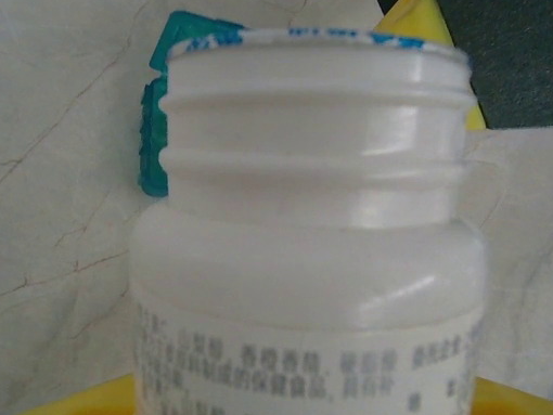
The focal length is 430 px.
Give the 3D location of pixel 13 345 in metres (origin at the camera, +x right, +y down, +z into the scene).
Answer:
(-0.079, 0.041, 0.127)

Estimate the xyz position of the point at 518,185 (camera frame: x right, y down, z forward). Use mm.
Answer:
(144, -13, 248)

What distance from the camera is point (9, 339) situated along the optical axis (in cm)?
12.7

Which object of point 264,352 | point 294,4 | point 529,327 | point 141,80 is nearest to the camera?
point 264,352

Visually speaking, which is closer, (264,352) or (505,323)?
(264,352)

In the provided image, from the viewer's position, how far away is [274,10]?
0.198 metres

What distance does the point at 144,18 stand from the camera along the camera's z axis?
169 mm

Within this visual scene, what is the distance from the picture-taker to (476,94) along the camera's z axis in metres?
0.096

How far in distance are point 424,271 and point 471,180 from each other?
204 millimetres

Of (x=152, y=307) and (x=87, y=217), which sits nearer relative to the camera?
(x=152, y=307)

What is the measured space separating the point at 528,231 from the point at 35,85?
0.255 metres

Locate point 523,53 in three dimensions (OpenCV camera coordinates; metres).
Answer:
(0.049, -0.031, 0.084)

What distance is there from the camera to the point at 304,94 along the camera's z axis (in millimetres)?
47

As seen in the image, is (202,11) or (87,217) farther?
(202,11)

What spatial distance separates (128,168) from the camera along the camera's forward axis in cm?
15.3

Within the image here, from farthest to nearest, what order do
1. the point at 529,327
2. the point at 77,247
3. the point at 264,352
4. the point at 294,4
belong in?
the point at 529,327 > the point at 294,4 > the point at 77,247 > the point at 264,352

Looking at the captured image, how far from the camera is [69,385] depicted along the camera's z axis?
13.1 centimetres

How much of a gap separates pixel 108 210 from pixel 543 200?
247 millimetres

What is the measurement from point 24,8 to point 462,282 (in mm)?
167

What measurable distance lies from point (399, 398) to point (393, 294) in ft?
0.041

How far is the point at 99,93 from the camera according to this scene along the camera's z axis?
15.5 cm

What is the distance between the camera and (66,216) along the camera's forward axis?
141 millimetres

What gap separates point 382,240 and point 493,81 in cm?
6.3
